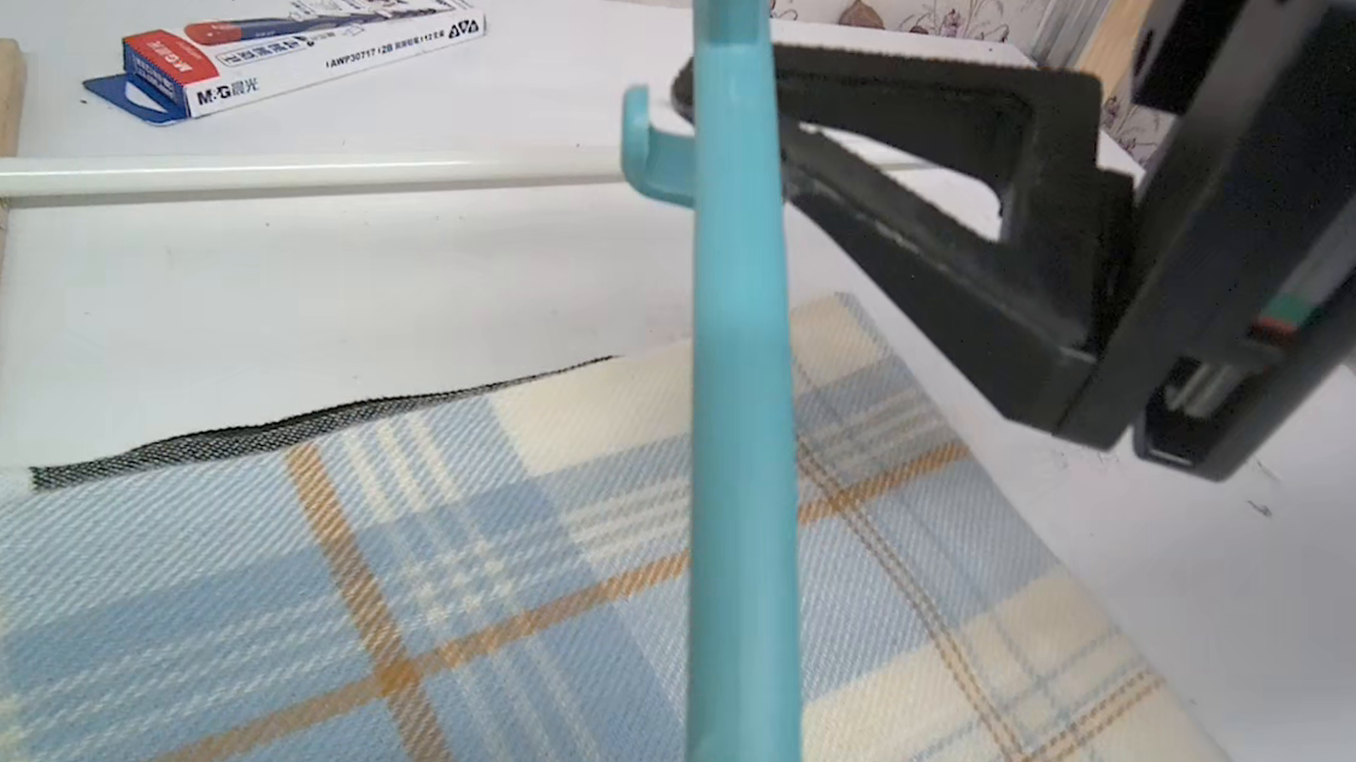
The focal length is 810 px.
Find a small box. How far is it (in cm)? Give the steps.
Position in the image: (203, 68)
Edge pixels: (95, 93), (469, 2)
Span in the image = √((469 - 95)² + (93 - 2)²) = 385 px
Actual span ≈ 19.7 cm
Depth = focal length × actual span / span in the image = 810 × 19.7 / 385 = 41.4 cm
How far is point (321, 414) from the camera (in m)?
0.286
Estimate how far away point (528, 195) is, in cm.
40.8
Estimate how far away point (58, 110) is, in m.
0.362
